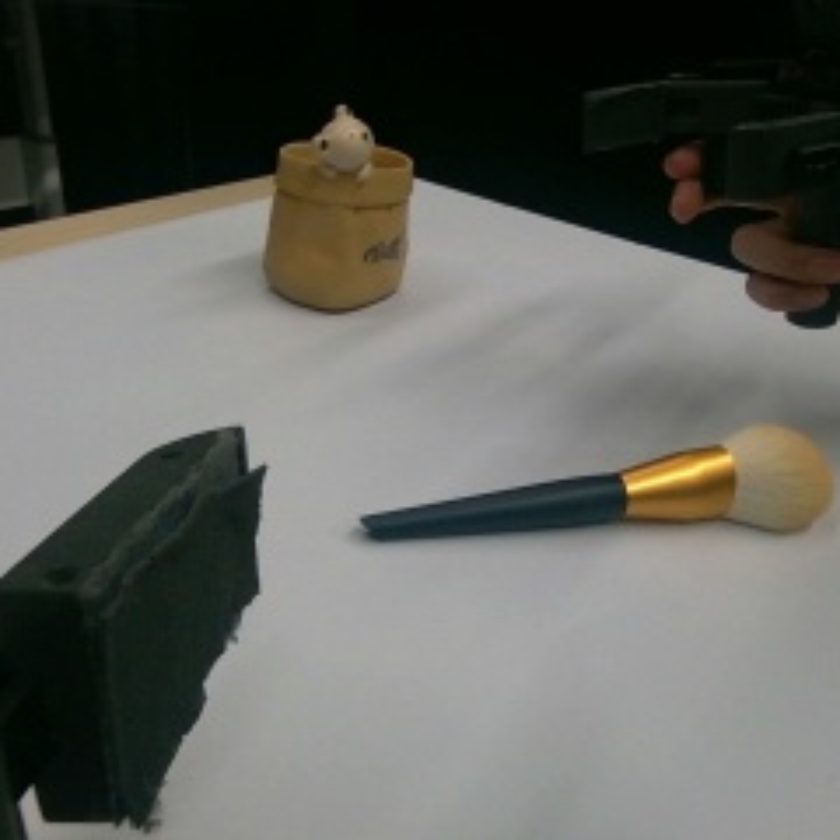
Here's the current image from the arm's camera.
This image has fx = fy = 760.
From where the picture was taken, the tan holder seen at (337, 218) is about 0.400 m away.
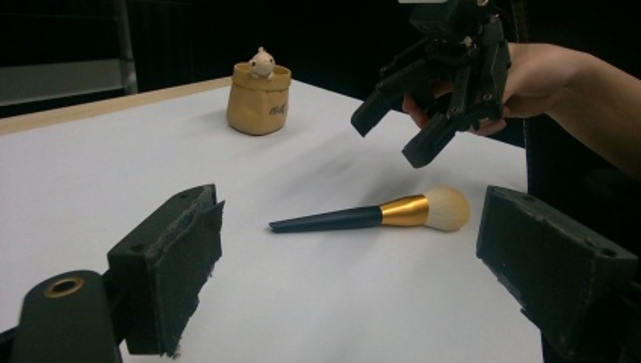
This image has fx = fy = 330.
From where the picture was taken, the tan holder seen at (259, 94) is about 0.402 m away.
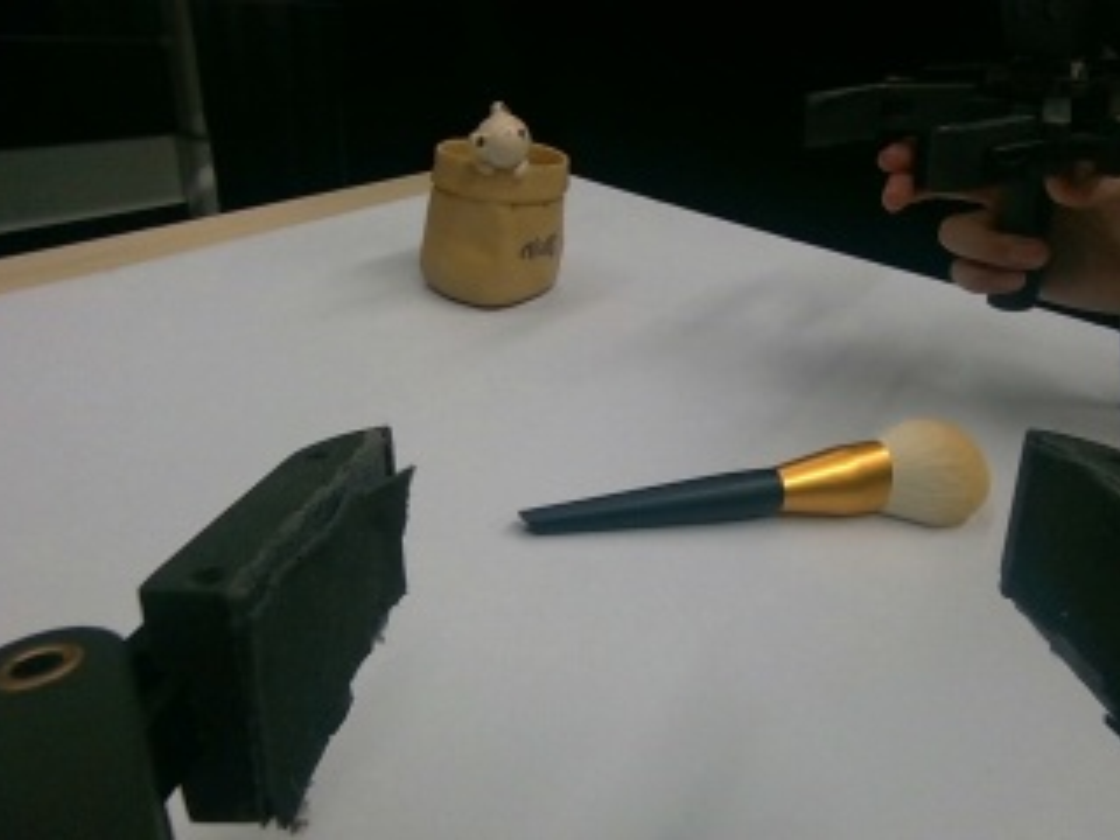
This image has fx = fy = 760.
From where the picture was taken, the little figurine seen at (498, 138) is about 0.376 m away.
